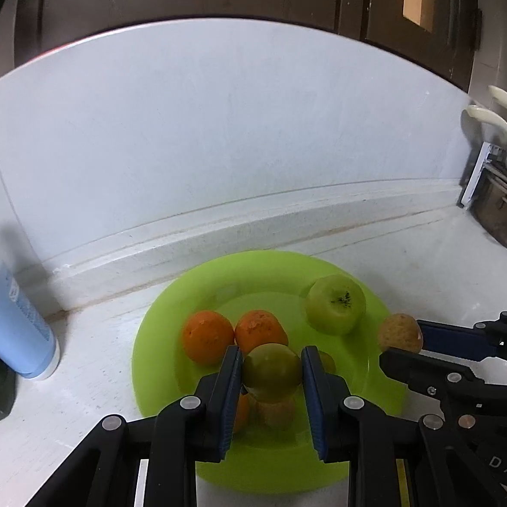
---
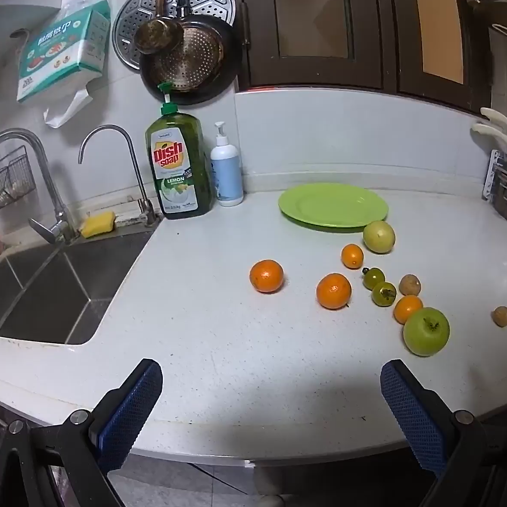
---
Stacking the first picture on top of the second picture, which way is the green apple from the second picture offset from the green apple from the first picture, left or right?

Right

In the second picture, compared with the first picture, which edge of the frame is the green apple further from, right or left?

Left

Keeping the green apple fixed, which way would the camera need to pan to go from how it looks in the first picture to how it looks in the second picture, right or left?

Left

